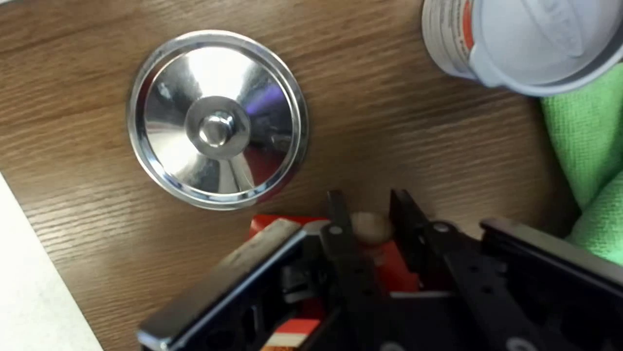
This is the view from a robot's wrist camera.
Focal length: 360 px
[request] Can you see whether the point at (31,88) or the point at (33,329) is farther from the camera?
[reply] point at (33,329)
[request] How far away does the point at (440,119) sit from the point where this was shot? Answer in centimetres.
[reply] 21
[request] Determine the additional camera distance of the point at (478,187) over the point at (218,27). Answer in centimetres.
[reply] 3
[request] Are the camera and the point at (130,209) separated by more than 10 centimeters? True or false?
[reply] True.
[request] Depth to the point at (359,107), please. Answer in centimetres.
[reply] 20
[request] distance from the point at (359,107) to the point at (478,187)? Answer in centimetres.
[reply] 9
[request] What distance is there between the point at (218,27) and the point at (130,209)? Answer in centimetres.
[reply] 12
